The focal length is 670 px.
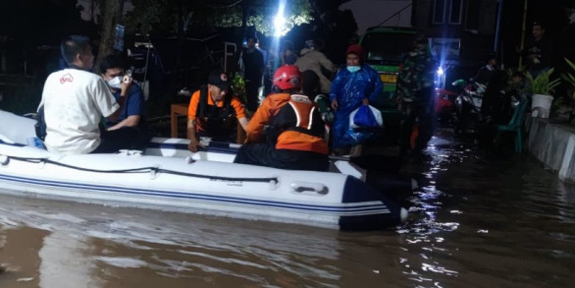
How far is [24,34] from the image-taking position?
34031 millimetres

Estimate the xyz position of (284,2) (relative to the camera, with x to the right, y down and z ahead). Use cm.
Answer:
(-8, -323, 1525)

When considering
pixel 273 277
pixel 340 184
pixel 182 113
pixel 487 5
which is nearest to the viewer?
pixel 273 277

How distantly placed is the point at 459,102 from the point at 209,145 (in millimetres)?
7732

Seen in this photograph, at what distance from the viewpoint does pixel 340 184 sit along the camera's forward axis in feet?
18.0

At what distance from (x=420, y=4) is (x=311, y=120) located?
105 ft

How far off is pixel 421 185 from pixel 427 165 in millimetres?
1406

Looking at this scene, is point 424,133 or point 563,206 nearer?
point 563,206

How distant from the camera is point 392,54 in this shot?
13.7 meters

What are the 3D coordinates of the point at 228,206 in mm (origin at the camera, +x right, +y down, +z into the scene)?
(-509, 538, 5688)

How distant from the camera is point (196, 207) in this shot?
578cm

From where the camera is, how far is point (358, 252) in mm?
4996

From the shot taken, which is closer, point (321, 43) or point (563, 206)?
point (563, 206)

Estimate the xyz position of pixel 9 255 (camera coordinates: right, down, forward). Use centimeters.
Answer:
(-190, 76, 450)

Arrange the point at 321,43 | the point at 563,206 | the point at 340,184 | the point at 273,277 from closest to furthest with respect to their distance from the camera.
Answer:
the point at 273,277 < the point at 340,184 < the point at 563,206 < the point at 321,43

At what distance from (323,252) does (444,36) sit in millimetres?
32266

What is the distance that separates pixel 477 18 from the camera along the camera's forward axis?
116ft

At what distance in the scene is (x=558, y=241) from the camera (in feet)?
18.1

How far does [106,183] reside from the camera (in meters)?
5.84

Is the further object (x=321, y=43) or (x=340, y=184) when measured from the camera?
(x=321, y=43)

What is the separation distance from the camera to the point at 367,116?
24.3ft

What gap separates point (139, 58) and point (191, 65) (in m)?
1.83

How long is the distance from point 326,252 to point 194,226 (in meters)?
1.19
